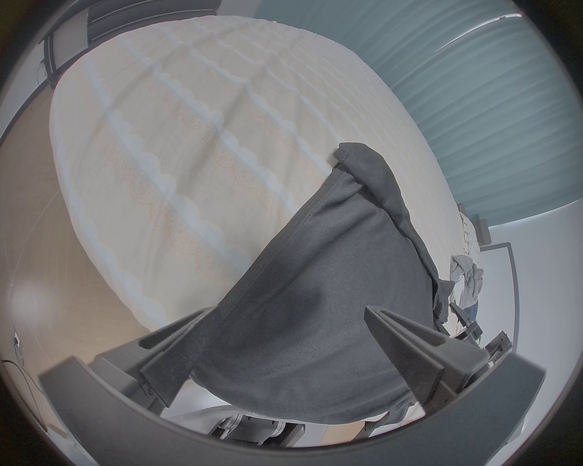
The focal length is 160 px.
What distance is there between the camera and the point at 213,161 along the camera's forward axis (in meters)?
0.128

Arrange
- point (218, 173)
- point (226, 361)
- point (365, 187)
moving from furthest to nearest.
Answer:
point (365, 187), point (218, 173), point (226, 361)

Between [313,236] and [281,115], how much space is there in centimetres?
16.0

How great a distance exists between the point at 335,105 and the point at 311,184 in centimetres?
21.1

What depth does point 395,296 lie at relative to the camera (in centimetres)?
20.9

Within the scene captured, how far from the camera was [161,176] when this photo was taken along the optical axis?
0.336 feet

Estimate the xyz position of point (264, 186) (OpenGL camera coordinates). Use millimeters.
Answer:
(-26, 45, -147)

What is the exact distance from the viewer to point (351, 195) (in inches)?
7.65

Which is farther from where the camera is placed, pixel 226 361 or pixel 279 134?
pixel 279 134

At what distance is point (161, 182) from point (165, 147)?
36 mm

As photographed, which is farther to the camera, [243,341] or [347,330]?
[347,330]

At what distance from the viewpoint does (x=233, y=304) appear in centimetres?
11.3

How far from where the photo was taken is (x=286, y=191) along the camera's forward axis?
6.21 inches

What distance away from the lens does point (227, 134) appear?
137 mm

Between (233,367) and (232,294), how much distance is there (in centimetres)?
6.4

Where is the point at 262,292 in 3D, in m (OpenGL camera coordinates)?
(-0.023, -0.048, -0.124)

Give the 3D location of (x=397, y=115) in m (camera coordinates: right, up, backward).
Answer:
(0.469, 0.521, -0.507)

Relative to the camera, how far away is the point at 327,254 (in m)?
0.160

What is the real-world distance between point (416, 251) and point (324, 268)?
25.1 centimetres

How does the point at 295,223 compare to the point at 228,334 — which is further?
the point at 295,223

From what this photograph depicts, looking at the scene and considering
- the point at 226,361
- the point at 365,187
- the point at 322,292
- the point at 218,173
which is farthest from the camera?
the point at 365,187

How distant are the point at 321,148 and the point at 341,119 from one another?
0.113 m

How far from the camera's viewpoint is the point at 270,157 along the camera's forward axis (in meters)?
0.156
